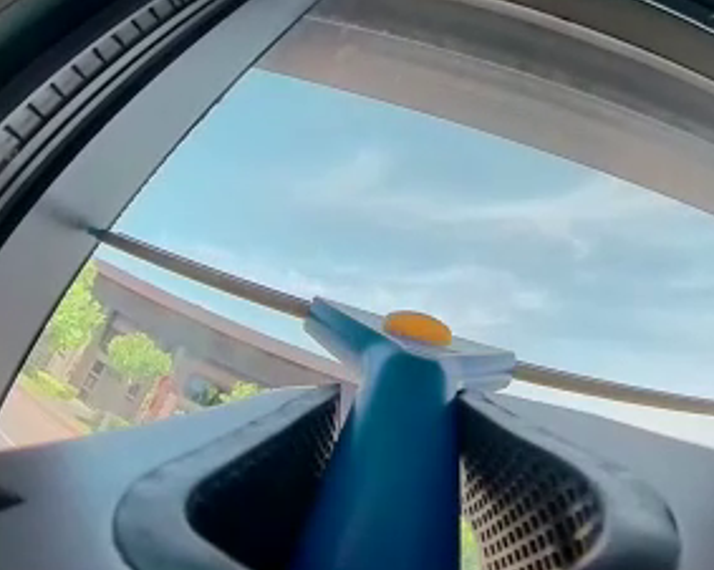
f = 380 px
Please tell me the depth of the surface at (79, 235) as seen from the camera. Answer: 17.8 centimeters.
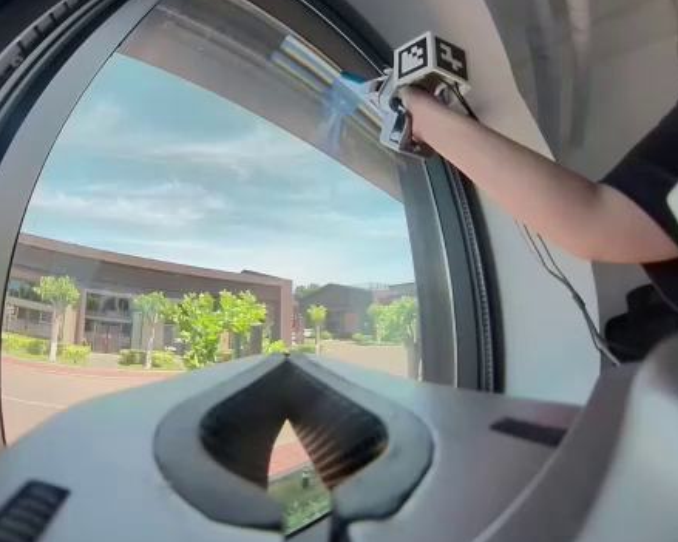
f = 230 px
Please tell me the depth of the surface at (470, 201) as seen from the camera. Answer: 63.7 centimeters.
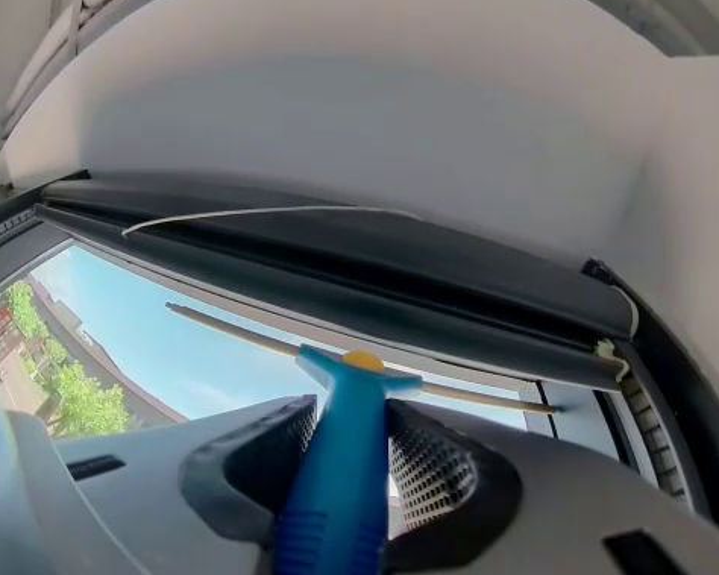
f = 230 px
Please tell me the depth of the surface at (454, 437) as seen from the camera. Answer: 6.2 centimeters.
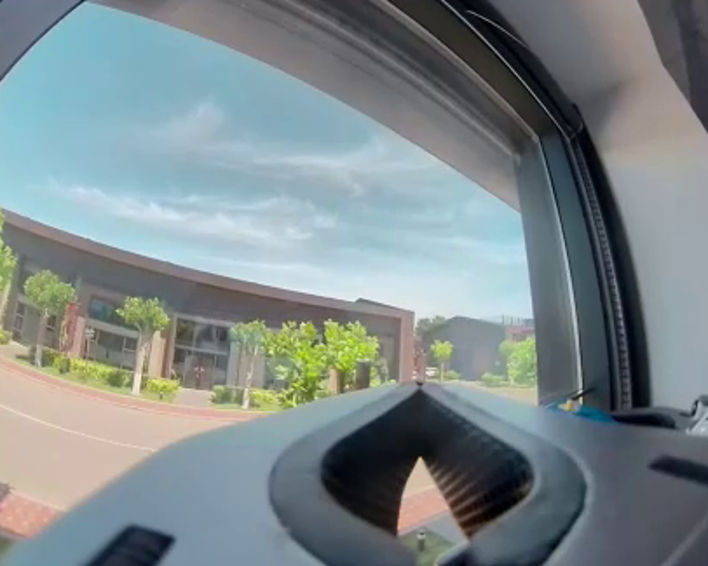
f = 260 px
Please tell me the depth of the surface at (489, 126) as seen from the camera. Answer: 47.8 centimeters.
